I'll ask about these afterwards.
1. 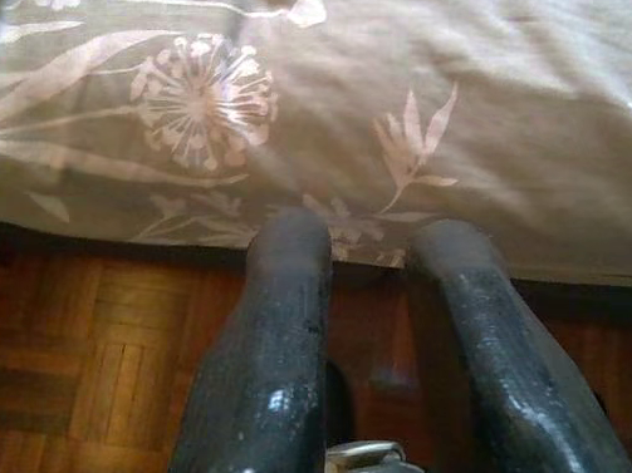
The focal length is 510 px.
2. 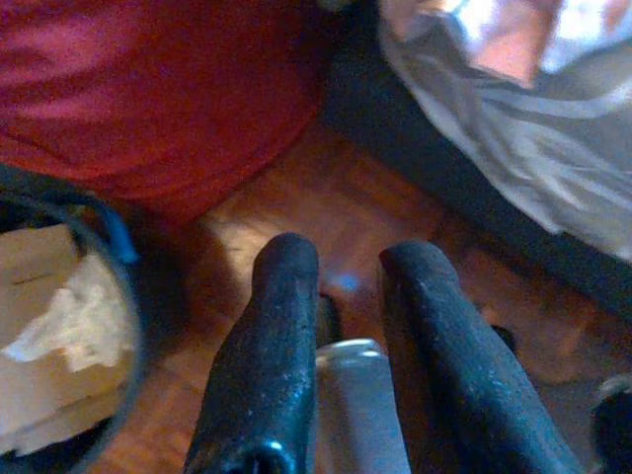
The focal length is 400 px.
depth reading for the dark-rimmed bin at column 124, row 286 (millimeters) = 384
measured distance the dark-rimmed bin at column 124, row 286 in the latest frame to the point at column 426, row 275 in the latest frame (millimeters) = 371
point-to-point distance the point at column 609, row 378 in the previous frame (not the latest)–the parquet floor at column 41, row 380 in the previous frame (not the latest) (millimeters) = 759
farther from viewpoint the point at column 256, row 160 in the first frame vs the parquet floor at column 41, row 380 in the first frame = parquet floor at column 41, row 380 in the first frame
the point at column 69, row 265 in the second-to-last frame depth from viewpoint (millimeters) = 708
